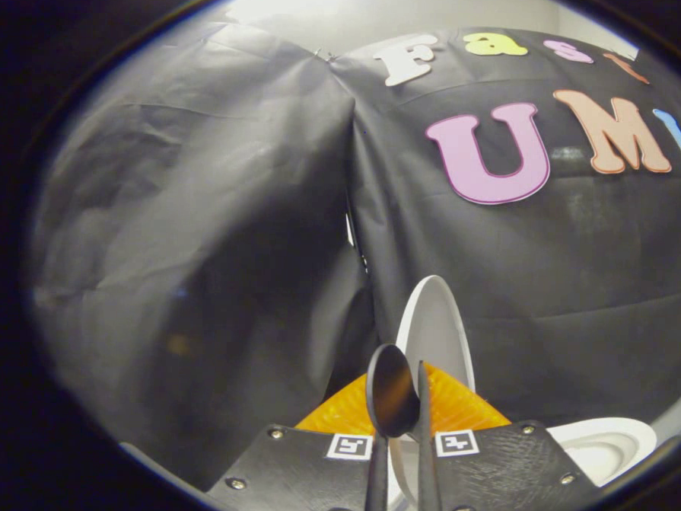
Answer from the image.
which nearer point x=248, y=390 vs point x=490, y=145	point x=248, y=390
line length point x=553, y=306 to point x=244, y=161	78.1 centimeters
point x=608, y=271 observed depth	33.4 centimeters
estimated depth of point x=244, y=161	43.3 centimeters
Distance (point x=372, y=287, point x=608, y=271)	60.7 centimeters
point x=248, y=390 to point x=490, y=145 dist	83.0 centimeters
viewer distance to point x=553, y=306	42.6 centimeters
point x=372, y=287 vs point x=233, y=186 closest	point x=233, y=186
